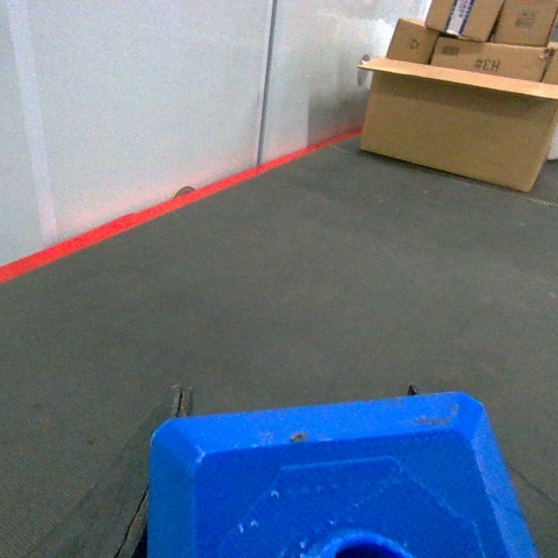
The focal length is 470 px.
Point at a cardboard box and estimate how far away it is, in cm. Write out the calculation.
Pixel: (460, 18)
Opposite edges: (426, 20), (495, 20)
Span in pixels = 495 − 426 = 69 px
True span ≈ 16.0 cm
Depth = focal length × true span / span in pixels = 470 × 16.0 / 69 = 109.0 cm
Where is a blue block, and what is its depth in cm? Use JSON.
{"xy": [401, 477], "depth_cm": 5.9}
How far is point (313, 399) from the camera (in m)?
0.477
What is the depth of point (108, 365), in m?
0.491
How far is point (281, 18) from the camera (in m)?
1.023
